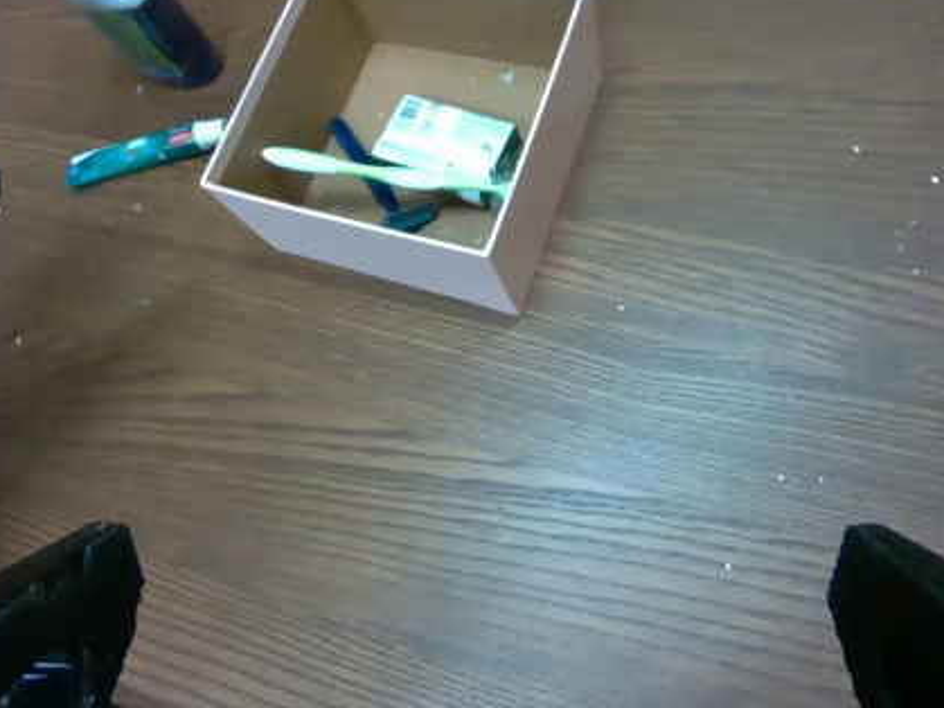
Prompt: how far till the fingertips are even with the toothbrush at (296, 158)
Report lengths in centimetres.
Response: About 39.5 cm

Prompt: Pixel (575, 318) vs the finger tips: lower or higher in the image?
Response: Higher

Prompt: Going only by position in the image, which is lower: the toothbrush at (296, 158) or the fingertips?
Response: The fingertips

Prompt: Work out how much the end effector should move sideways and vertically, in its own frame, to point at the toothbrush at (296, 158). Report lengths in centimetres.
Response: 11.8 cm to the left / 4.3 cm down

